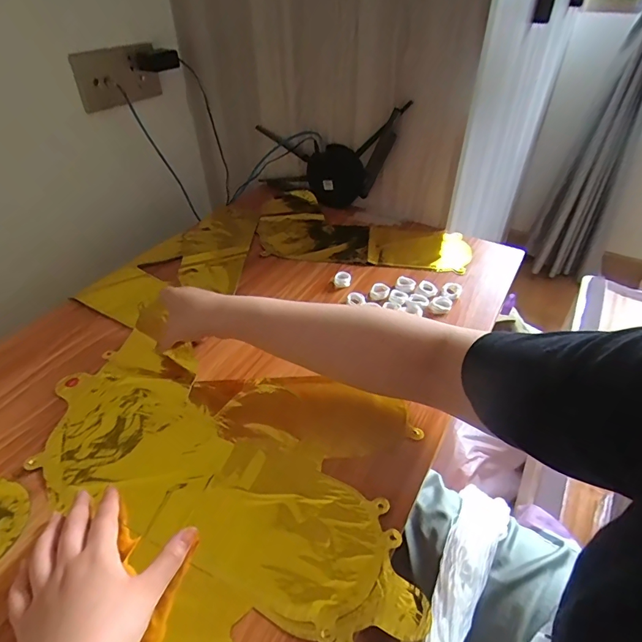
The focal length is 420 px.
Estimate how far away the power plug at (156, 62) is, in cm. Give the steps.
Endpoints: (133, 63), (179, 57)
True span: about 8.8 cm
Span in the image = sqrt((179 - 133)^2 + (63 - 57)^2) = 46 px
Distance from the camera = focal length * true span / span in the image = 420 * 8.8 / 46 = 80.3 cm
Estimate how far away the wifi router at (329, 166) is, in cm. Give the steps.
Endpoints: (255, 129), (412, 103)
True span: about 30.5 cm
Span in the image = sqrt((412 - 255)^2 + (129 - 103)^2) = 159 px
Distance from the camera = focal length * true span / span in the image = 420 * 30.5 / 159 = 80.6 cm
